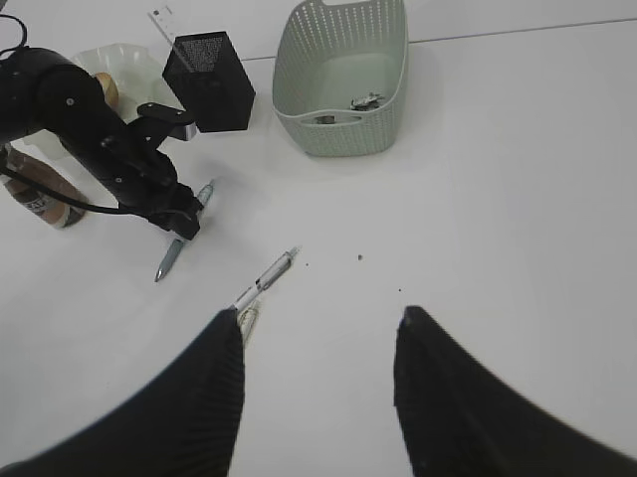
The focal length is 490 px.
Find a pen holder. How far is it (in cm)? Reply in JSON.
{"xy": [211, 75], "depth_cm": 59.5}
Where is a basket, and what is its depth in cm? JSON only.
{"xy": [341, 55], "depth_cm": 70.1}
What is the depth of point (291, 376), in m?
0.49
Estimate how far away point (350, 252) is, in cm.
54.7
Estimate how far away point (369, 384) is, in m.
0.47
